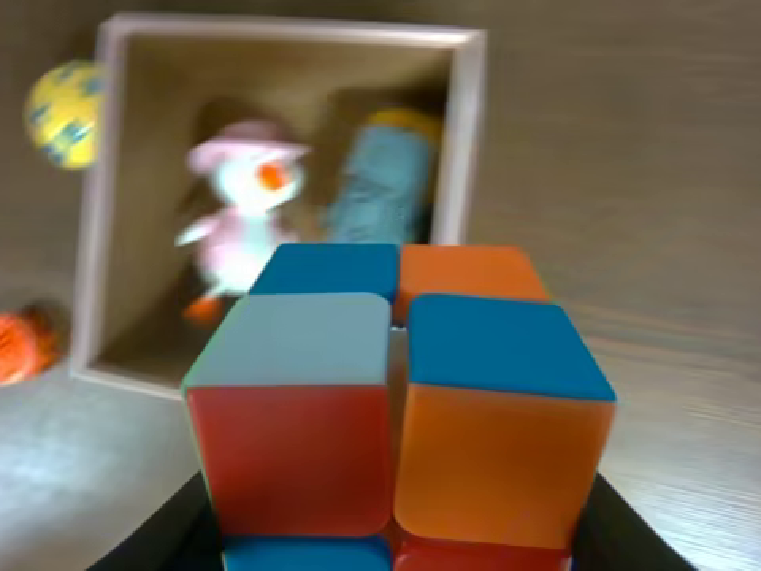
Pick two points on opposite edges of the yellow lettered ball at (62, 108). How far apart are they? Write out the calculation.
Physical size ≈ 6.7 cm
Endpoints: (56, 164), (68, 62)
Size in pixels = √((68 - 56)² + (164 - 62)²) = 103 px
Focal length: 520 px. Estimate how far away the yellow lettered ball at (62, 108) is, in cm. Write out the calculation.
Distance = focal length × physical size / size in pixels = 520 × 6.7 / 103 = 33.8 cm
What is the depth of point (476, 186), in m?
0.328
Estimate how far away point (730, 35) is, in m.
0.296
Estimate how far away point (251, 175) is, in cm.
30.9
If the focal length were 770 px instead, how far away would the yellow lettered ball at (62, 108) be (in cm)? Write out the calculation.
Distance = focal length × physical size / size in pixels = 770 × 6.7 / 103 = 50.1 cm
